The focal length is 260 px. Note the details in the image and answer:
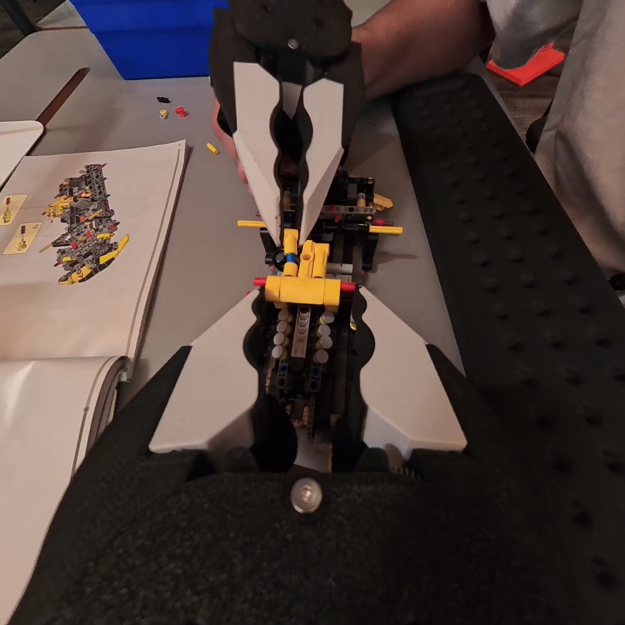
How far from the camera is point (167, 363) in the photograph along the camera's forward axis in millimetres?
84

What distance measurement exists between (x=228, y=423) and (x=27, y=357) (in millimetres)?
228

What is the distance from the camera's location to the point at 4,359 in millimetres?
193

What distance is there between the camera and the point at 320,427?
15.4 cm

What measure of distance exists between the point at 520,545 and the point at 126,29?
0.562m

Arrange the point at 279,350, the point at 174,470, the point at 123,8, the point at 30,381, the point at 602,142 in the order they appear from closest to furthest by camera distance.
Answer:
the point at 174,470 < the point at 279,350 < the point at 30,381 < the point at 602,142 < the point at 123,8

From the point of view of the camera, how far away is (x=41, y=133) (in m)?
0.332

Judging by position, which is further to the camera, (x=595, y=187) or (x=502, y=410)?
(x=595, y=187)

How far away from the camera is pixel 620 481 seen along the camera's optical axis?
0.129m

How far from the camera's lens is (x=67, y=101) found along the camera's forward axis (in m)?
0.366

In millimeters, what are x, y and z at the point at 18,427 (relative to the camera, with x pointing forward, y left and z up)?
(161, 181, -71)

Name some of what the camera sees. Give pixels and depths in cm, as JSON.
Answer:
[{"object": "open instruction booklet", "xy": [84, 236], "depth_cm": 24.8}, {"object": "blue bin", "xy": [152, 40], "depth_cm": 34.2}]

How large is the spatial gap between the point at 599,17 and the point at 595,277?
196 millimetres

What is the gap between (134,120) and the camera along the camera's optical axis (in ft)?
1.107

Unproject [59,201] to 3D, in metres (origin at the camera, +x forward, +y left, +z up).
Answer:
(0.272, 0.262, 0.115)

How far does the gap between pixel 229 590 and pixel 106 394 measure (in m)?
0.175

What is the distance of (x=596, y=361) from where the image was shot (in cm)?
15.4

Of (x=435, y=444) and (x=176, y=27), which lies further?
(x=176, y=27)
